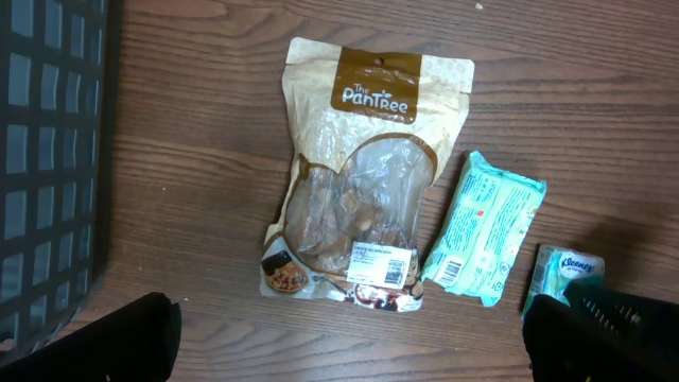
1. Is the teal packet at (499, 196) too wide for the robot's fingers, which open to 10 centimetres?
no
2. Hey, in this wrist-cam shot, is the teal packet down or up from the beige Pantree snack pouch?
down
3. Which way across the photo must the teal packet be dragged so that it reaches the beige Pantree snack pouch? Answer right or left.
left
